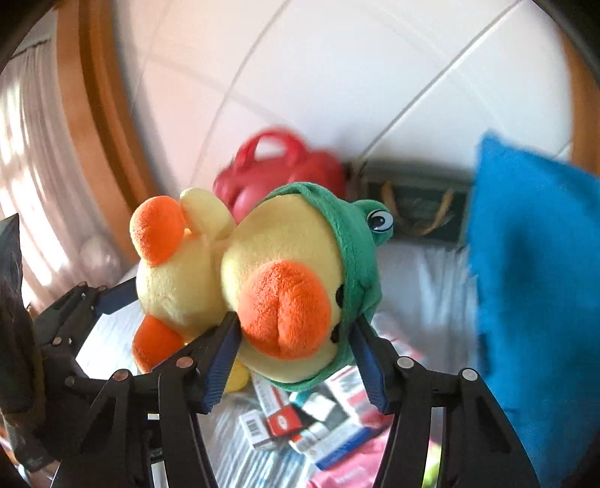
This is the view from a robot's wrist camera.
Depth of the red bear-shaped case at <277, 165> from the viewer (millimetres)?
434 millimetres
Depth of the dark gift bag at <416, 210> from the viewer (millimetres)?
445 millimetres
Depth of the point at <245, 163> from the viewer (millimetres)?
456 millimetres
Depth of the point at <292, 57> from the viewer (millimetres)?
416 millimetres
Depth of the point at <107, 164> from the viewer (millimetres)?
600 millimetres
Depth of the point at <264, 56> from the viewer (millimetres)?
427 millimetres
